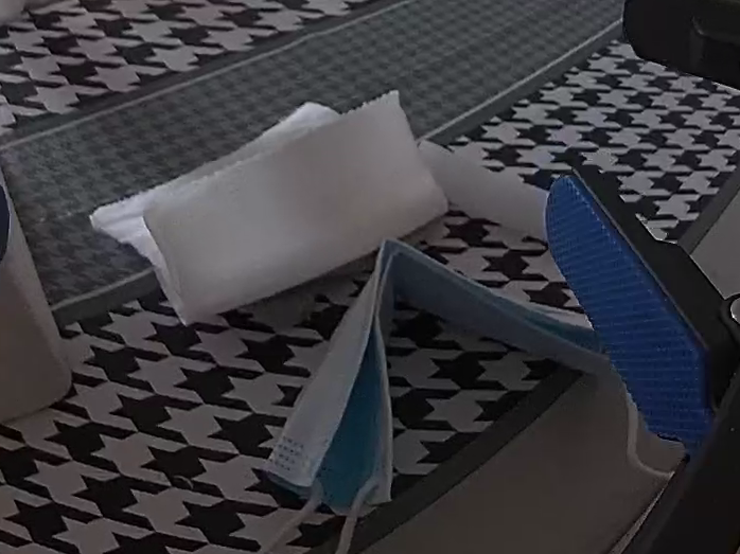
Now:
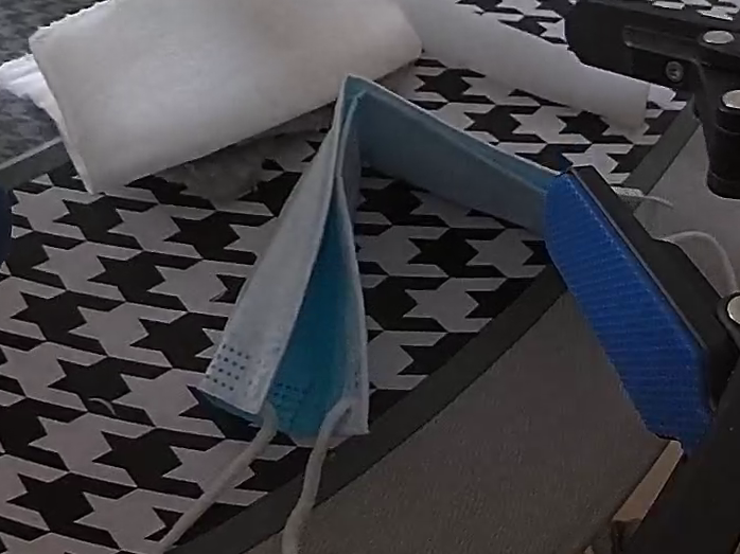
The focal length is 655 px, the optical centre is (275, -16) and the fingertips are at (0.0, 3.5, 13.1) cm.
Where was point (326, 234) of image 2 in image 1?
[366, 353]
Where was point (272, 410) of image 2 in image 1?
[319, 486]
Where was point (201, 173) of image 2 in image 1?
[267, 306]
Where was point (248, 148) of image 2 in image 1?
[306, 288]
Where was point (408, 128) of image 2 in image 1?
[433, 278]
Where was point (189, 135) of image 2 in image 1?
[260, 278]
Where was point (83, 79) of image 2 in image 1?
[179, 236]
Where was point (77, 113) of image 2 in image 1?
[177, 264]
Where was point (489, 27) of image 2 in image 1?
[506, 183]
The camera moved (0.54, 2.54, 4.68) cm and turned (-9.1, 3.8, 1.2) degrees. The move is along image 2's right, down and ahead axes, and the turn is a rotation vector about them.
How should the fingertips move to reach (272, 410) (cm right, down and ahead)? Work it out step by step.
In image 1: (319, 486)
Lens distortion: too large to triangulate
Depth ≈ 12.2 cm
Right of the camera ≈ -0.1 cm
Down from the camera ≈ 9.4 cm
From the fingertips = (right, down, depth) − fingertips = (-0.1, 9.4, 12.2) − (0.0, 3.5, 13.1) = (-0.1, 5.9, -0.9) cm
Would the fingertips close on that exact spot? no
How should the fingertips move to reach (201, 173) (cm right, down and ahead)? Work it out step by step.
In image 1: (267, 306)
Lens distortion: noticeable, but triangulation still works here
Corrected for the turn = (267, 306) rotated by (9.1, -3.8, -1.2) degrees = (231, 186)
Parallax in x = 231 − 201 = 30 px
Pixels from centre = 231 − 275 = -44 px
Depth = (focal length × move right − pixels from centre × move ahead) / parallax = (655 × 0.54 − (-44) × 4.68) / 30 = (353.7 − (-205.92)) / 30 = 559.62 / 30 = 18.7 cm
Right of the camera ≈ -2.2 cm
Down from the camera ≈ 5.6 cm
From the fingertips = (right, down, depth) − fingertips = (-2.2, 5.6, 18.7) − (0.0, 3.5, 13.1) = (-2.2, 2.1, 5.6) cm
Would the fingertips close on that exact spot? no
